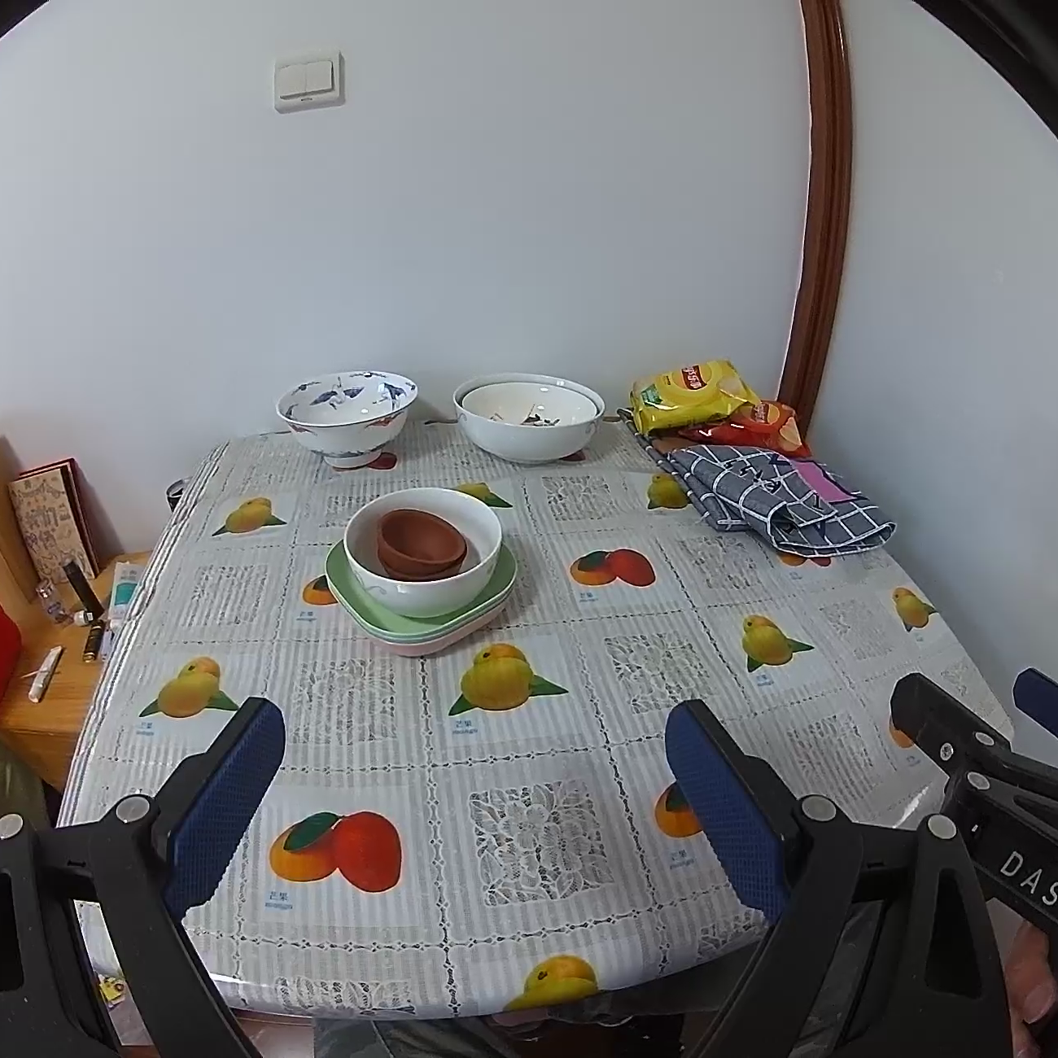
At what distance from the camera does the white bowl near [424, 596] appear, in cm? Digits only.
34.8
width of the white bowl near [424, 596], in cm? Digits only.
11.7
